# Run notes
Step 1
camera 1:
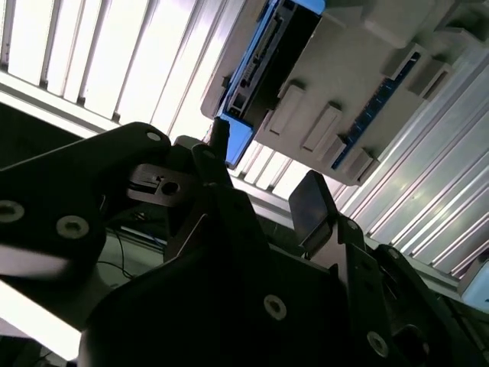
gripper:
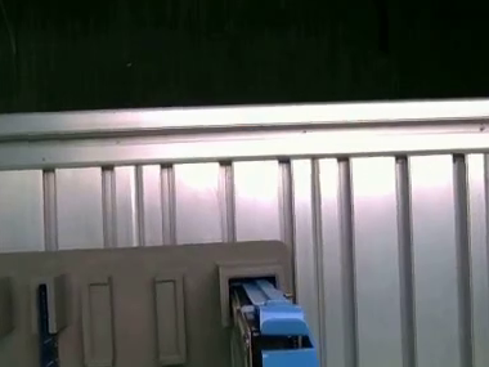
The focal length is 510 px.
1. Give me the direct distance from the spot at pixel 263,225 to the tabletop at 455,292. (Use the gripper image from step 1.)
13.9 centimetres
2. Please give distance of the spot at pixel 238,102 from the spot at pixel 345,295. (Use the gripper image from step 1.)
85.7 centimetres
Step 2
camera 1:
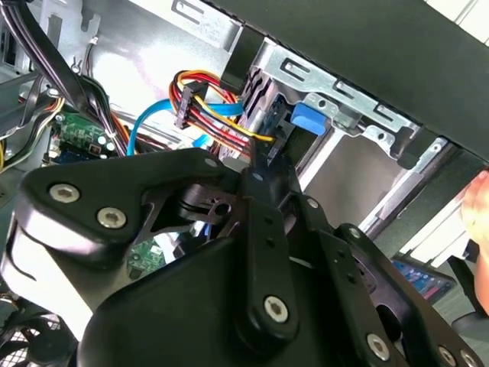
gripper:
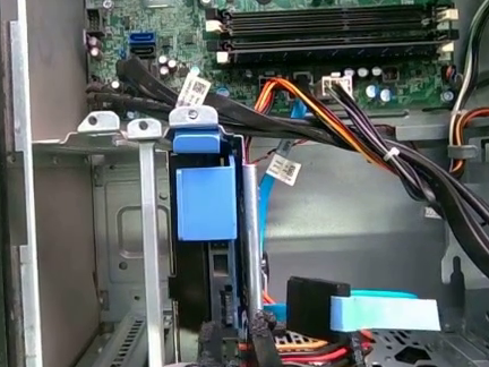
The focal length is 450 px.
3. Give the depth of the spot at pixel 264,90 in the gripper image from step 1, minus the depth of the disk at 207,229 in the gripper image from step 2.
99.7 centimetres
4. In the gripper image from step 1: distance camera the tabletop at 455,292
34.5 centimetres
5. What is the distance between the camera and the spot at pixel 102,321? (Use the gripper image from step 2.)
30.6 centimetres
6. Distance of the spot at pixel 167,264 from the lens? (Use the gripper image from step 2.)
16.4 centimetres
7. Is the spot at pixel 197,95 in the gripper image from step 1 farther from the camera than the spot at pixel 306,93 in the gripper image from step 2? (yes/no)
Yes
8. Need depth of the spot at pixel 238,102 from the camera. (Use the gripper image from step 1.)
115.6 centimetres
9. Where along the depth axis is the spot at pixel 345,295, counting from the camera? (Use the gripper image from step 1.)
34.1 centimetres
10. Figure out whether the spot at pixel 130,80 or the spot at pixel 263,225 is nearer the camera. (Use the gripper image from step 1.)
The spot at pixel 263,225
